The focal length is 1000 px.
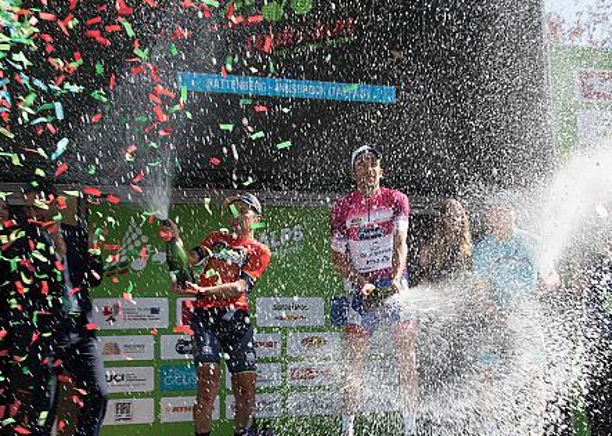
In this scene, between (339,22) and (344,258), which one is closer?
(344,258)

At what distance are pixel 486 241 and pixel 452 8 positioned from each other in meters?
2.29

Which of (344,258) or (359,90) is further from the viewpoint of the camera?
(359,90)

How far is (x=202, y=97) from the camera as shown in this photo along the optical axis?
709 cm

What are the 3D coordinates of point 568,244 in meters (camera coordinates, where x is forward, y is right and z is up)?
(7.55, 1.99, -0.20)

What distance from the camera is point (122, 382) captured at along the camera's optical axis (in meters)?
6.79

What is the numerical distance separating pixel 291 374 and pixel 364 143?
177 cm

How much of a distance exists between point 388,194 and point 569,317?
2131 millimetres

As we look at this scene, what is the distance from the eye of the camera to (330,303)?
7.40 meters

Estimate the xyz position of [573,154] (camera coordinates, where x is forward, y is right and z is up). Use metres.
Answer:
(7.73, 2.08, 0.49)

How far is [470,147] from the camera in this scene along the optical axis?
7.77 meters

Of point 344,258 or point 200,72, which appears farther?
point 200,72

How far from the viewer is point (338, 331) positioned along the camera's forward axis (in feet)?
24.4

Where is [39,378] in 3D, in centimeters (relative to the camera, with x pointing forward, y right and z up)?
(556, -146, -88)

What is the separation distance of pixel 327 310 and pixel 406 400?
1.69 m

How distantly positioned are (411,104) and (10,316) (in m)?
3.35

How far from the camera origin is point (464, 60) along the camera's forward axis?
25.6ft

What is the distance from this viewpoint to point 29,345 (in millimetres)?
5824

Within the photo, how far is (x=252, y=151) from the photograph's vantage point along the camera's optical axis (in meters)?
7.13

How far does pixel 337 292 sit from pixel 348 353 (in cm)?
150

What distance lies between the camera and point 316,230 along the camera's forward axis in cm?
747
